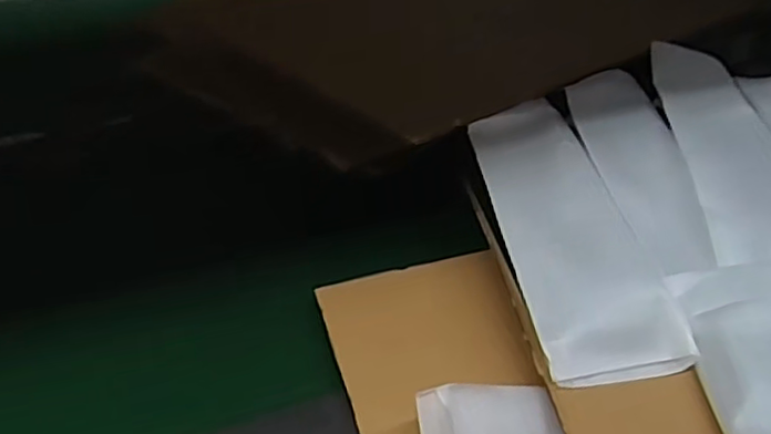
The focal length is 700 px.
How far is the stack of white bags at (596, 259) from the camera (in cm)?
49.4
